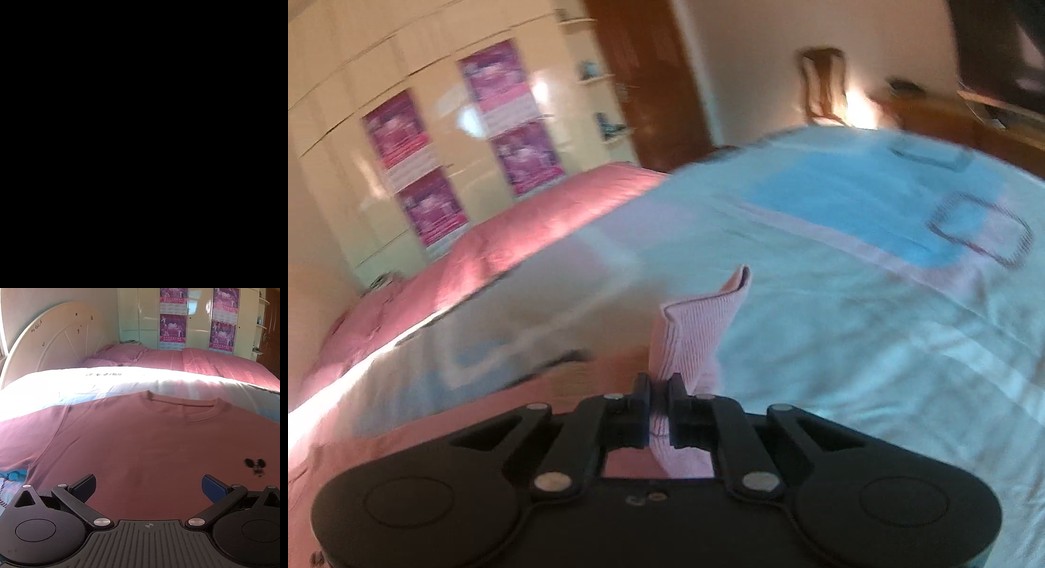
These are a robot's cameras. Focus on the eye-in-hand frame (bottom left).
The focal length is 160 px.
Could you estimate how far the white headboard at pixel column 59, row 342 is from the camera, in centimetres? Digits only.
97.7

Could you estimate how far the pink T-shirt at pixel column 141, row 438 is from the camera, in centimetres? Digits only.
28.3

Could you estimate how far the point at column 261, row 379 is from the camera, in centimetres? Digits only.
105.7

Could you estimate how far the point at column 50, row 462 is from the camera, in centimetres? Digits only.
25.2

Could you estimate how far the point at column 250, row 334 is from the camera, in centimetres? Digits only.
177.1

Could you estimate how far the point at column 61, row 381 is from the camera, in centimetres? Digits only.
53.6

